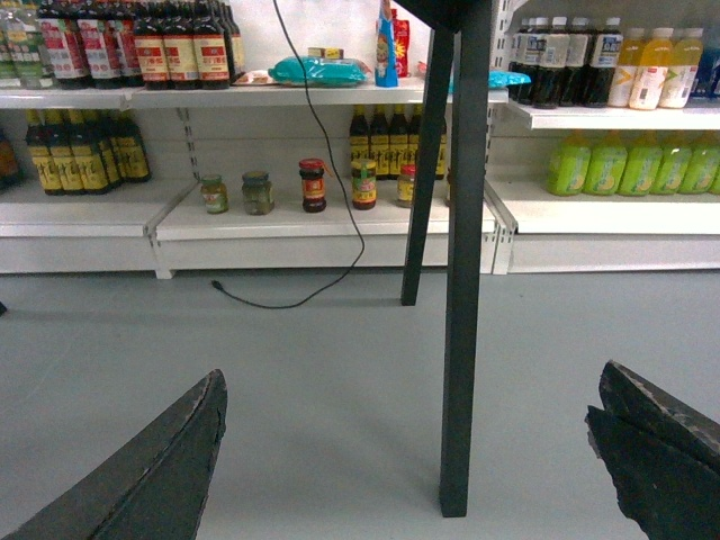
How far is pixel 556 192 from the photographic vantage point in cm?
136.6

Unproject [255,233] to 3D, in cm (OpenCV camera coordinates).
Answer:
(-29.9, -12.3, 119.4)

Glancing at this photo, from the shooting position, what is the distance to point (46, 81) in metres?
1.125

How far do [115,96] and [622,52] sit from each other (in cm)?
128.0

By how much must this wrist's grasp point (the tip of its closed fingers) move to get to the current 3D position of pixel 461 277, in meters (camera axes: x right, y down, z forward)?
(0.105, -0.026, 0.450)

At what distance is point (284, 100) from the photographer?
105.0cm

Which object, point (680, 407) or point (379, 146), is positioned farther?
point (379, 146)

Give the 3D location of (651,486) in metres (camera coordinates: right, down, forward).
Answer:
(0.052, 0.038, 0.082)

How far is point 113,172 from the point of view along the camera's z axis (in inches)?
55.45

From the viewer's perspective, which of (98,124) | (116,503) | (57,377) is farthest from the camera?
(98,124)

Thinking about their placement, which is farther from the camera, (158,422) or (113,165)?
(113,165)

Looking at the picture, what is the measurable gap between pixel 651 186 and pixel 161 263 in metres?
1.472

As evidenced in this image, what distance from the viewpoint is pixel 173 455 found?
2.95 inches

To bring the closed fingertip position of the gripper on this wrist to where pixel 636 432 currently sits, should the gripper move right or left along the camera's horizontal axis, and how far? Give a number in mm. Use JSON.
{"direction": "right", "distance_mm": 42}

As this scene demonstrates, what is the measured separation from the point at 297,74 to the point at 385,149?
445 millimetres

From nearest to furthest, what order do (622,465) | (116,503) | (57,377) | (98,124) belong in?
(116,503), (622,465), (57,377), (98,124)

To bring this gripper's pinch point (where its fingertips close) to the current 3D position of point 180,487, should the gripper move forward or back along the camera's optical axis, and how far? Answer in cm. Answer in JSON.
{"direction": "back", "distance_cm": 2.3}

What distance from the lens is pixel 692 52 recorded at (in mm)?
1138

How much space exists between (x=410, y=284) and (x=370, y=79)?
22.73 inches

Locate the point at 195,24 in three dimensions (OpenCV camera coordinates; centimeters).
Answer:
(-40.2, -59.5, 103.4)

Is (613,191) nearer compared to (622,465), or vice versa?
(622,465)

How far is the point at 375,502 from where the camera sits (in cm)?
70.4

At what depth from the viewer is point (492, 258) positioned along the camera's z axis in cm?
128.4

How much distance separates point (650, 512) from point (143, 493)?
0.088m

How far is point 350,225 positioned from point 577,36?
758mm

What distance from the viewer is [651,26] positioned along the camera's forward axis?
1.256 meters

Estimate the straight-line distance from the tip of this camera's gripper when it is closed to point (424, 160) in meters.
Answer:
0.809
